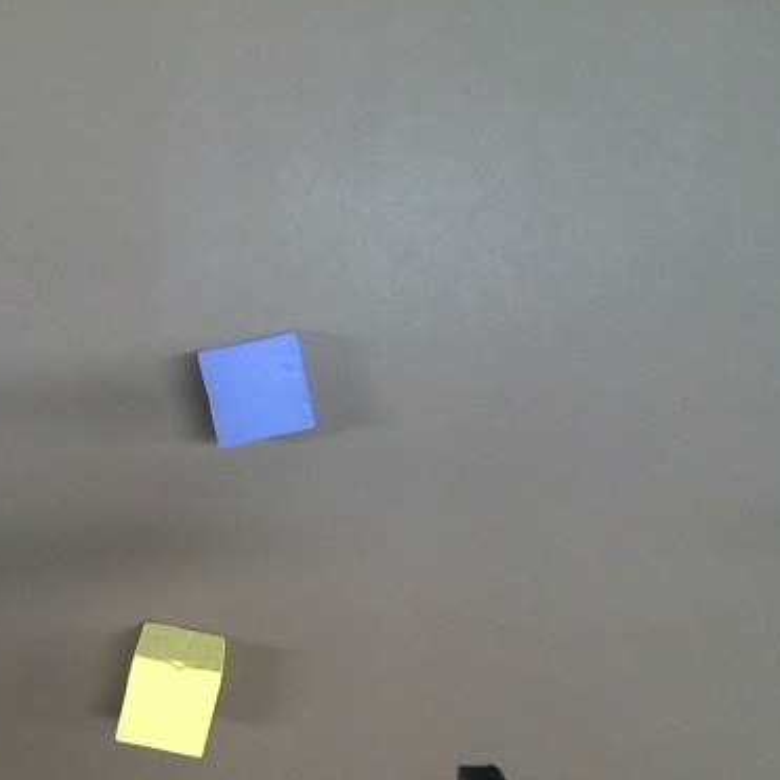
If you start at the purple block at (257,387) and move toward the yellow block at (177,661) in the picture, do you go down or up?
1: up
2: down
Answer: 2
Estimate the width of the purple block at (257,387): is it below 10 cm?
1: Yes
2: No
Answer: 1
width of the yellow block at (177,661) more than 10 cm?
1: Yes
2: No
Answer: 2
